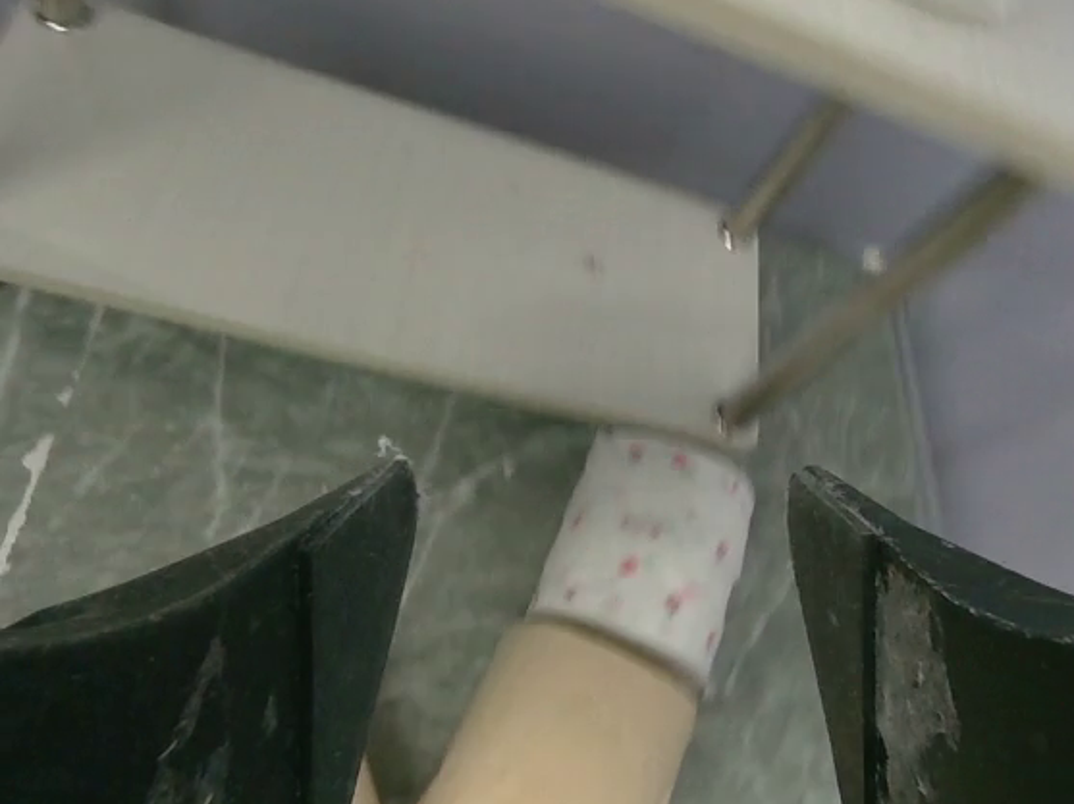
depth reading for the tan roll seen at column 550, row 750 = 34.5 centimeters.
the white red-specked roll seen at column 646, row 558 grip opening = 10.9 centimeters.
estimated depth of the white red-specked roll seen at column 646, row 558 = 41.8 centimeters.
